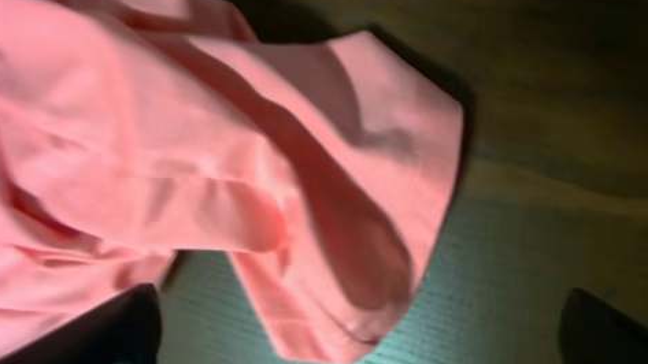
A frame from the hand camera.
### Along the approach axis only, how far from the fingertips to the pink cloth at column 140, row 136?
roughly 7.6 centimeters

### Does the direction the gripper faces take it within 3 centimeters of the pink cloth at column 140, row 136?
nope

